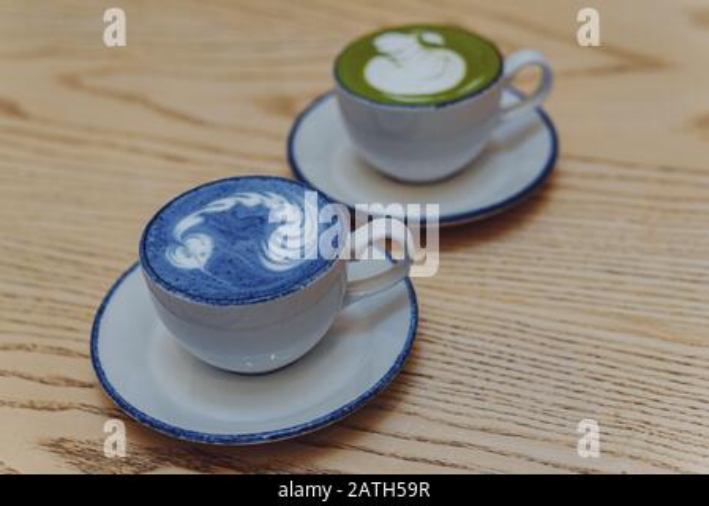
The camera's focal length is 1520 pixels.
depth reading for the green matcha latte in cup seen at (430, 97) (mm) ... 843
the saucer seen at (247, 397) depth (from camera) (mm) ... 735
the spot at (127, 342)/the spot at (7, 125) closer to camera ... spot at (127, 342)
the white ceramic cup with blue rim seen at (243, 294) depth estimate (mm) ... 700
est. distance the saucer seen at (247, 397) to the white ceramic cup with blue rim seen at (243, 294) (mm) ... 62
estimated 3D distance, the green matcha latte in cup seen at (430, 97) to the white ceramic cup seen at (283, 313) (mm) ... 192
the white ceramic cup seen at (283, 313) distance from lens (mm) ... 708
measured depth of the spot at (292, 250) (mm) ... 726
